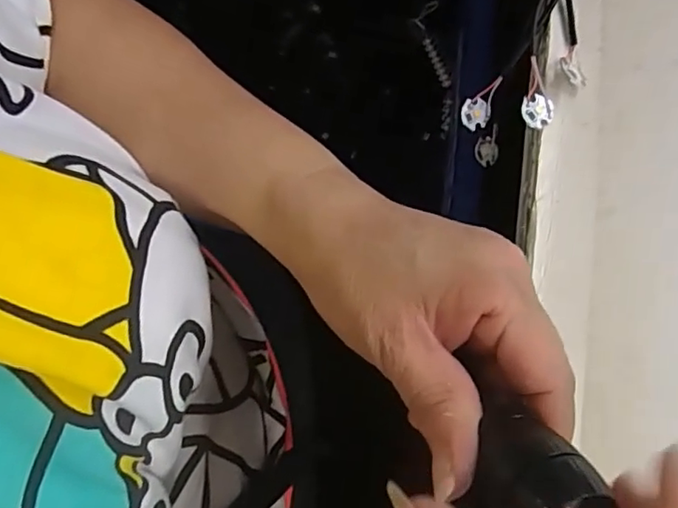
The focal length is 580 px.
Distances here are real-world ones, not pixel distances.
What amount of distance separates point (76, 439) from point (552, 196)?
0.197 m

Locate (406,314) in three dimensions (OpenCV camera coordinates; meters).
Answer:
(0.021, 0.019, 0.178)

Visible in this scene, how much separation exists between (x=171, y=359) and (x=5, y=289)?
0.056m

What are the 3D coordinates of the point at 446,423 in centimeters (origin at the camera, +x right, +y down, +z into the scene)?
(3.1, 4.9, 16.6)

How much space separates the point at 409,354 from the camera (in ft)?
0.578

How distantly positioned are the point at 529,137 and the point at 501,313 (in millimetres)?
111

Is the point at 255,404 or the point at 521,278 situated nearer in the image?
the point at 521,278

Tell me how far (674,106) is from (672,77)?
0.014 metres

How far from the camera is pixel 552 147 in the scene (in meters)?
0.245

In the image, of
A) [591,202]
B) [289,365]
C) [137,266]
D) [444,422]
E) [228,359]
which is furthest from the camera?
[289,365]

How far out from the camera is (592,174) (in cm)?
24.2

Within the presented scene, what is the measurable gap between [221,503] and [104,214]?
140 millimetres

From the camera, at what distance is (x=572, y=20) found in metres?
0.254

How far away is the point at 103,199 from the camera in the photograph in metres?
0.203

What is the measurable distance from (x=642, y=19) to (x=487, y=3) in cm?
80.0

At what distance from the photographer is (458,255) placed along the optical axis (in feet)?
0.574

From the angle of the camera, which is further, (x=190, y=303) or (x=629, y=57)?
(x=629, y=57)

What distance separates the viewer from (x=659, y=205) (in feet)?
0.774

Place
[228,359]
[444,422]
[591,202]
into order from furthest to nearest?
[228,359] → [591,202] → [444,422]

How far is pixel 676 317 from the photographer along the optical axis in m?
0.224

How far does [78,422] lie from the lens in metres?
0.190

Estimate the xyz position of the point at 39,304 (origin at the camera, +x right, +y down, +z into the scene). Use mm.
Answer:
(-86, 15, 180)

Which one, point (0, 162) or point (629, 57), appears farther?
point (629, 57)
